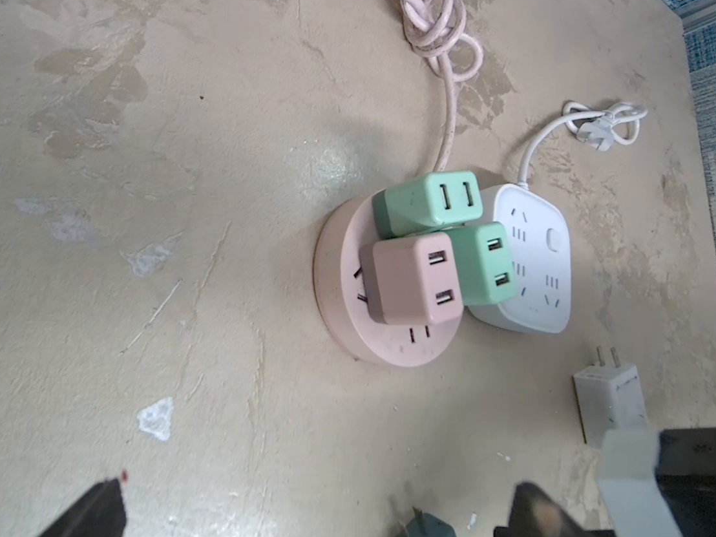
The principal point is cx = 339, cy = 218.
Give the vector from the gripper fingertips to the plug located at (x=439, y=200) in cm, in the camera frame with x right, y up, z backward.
[6.2, 5.6, -12.5]

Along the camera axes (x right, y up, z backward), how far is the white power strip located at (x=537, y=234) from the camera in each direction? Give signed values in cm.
[17.1, -1.8, -33.6]

